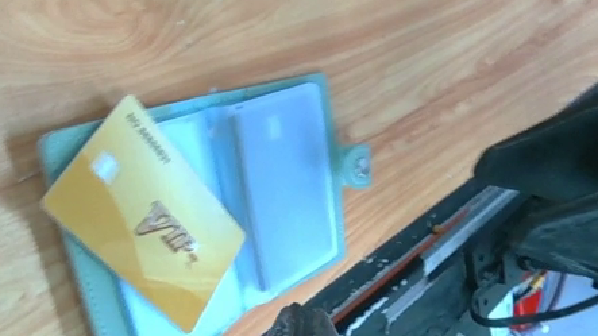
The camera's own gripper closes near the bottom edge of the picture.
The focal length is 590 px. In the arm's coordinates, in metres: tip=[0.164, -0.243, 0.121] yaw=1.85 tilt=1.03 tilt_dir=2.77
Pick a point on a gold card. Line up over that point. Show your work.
Gold card: at (128, 199)
Spot straight below the gripper: (120, 273)
Offset right in the image: about 0.005 m
Offset up in the image: about 0.027 m
Image right, in the arm's axes = (cos(yaw), sin(yaw)) = (cos(1.85), sin(1.85)) = (-0.276, 0.961)
Image up, in the arm's axes = (-sin(yaw), cos(yaw)) = (-0.961, -0.276)
Move = offset right * image right + offset up * image up = 0.005 * (-0.276, 0.961) + 0.027 * (-0.961, -0.276) = (-0.027, -0.003) m
New position = tip + move = (0.164, -0.243) + (-0.027, -0.003) = (0.137, -0.246) m
Length of the move = sqrt((-0.027)^2 + (-0.003)^2) = 0.027 m
Already lined up (within 0.02 m)? 0.027 >= 0.02, so no
